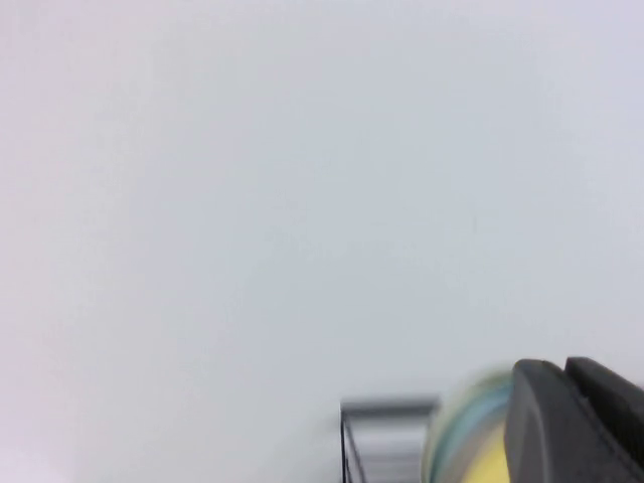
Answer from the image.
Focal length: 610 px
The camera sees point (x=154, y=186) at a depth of 0.640 meters.
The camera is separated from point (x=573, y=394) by 0.095 meters.
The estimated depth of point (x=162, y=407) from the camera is 0.678 meters.
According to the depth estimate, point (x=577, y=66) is 0.657 meters from the camera.
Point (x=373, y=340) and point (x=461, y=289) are 0.115 meters apart.
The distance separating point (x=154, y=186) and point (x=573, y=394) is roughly 0.591 meters.
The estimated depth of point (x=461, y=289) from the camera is 0.688 meters.
